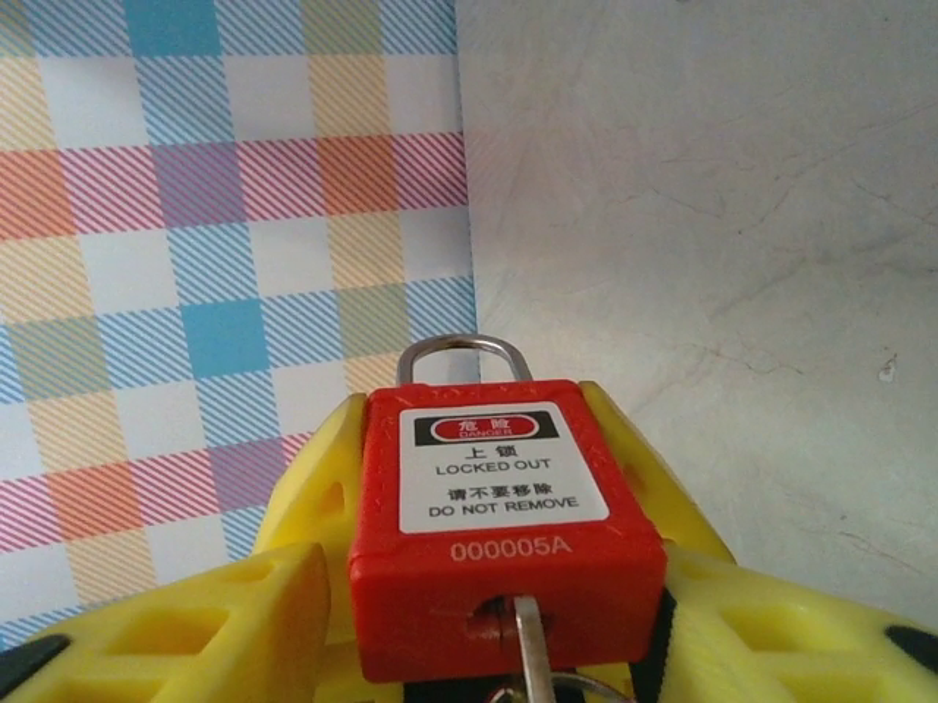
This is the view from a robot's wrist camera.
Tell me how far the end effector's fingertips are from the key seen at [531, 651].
0.028 meters
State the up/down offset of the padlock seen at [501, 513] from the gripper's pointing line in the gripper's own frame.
0.022 meters up
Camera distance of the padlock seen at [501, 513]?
0.072 meters
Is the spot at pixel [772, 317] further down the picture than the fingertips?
no
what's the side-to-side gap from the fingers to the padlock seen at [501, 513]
0.004 meters right
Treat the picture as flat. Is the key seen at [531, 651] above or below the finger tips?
below
